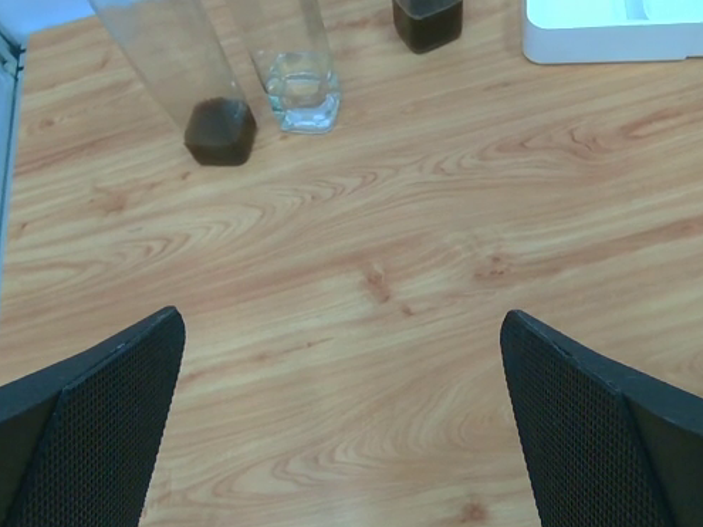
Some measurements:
Question: Seen from the camera, which is farther off, the spot at (246, 209) or the spot at (375, 354)?
1) the spot at (375, 354) 2) the spot at (246, 209)
Answer: 2

Question: Along the viewing direction, how far away is the spot at (58, 352)?
1) 245 mm 2) 447 mm
Answer: 2

Question: Is the spot at (300, 348) out past 1000 mm from the camera?
1) No 2) Yes
Answer: 1

Question: Depth of the spot at (212, 78) from the viewer?
1) 428 mm 2) 204 mm
Answer: 1

